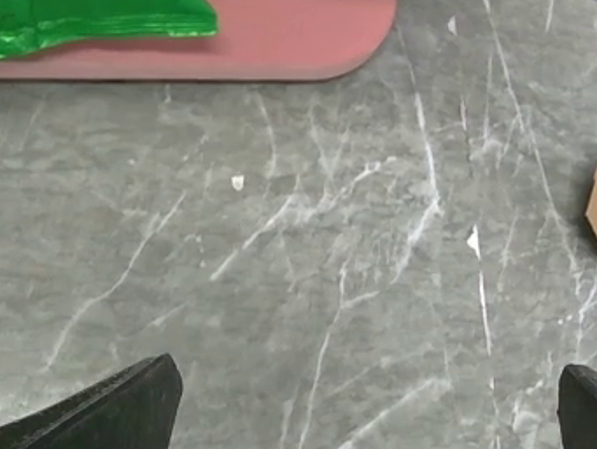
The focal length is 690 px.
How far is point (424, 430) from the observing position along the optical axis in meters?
0.42

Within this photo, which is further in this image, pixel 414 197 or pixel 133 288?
pixel 414 197

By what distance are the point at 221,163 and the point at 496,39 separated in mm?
287

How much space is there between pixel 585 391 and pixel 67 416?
0.09m

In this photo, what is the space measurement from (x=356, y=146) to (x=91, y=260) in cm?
19.7

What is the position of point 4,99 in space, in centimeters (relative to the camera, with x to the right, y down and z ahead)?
(-16.4, -6.9, 41.9)

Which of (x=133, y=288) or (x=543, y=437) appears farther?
(x=543, y=437)

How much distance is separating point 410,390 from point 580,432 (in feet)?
1.03

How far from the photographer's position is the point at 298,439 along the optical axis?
15.43 inches

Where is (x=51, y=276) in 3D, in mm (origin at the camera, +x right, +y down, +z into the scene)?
(-131, 29, 386)

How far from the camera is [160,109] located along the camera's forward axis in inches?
17.72

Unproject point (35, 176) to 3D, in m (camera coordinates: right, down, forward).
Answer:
(-0.144, -0.025, 0.406)

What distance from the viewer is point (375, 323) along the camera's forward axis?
17.31 inches

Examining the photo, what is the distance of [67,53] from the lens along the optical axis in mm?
412

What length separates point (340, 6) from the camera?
0.50 meters

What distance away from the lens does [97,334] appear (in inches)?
15.01

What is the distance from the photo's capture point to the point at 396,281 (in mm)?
458

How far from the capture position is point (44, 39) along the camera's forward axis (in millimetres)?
381

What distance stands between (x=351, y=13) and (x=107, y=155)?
0.20 m

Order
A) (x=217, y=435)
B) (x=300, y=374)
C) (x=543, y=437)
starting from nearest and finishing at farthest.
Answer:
(x=217, y=435) < (x=300, y=374) < (x=543, y=437)

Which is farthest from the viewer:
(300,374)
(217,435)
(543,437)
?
(543,437)

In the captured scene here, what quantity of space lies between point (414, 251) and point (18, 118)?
0.26 meters

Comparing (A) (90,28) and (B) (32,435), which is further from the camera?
(A) (90,28)
